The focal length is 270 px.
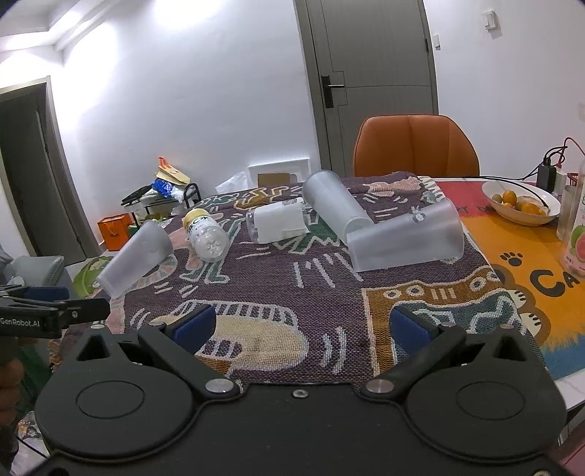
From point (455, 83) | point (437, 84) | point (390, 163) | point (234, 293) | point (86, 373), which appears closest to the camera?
point (86, 373)

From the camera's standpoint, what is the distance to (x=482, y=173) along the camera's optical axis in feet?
3.732

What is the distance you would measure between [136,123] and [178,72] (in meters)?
0.552

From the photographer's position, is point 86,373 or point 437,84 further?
point 437,84

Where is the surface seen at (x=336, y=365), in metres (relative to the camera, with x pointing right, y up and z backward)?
(0.035, -0.119, -0.246)

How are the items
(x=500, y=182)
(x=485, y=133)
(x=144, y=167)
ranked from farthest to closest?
(x=144, y=167)
(x=485, y=133)
(x=500, y=182)

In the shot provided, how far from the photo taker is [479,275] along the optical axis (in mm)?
284

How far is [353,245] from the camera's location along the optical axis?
34.4 cm

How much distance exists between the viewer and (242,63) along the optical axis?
153.7 cm

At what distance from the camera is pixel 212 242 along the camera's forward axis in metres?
0.429

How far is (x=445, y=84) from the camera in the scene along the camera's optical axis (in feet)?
4.319

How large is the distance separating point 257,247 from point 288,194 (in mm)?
249

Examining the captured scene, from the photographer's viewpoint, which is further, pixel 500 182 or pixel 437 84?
pixel 437 84

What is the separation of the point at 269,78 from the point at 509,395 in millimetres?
1926

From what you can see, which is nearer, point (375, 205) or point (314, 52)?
point (375, 205)

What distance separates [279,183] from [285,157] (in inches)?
7.39

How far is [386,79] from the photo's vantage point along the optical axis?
1496 mm

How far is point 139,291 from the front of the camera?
1.304ft

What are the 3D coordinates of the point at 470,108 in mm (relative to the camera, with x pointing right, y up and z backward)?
(890, 705, -1105)

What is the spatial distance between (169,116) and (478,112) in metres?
2.033

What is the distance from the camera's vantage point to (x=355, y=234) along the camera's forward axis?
0.353m

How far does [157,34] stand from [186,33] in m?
0.264

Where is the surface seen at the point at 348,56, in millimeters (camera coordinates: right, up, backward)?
(309, 1202, -1453)
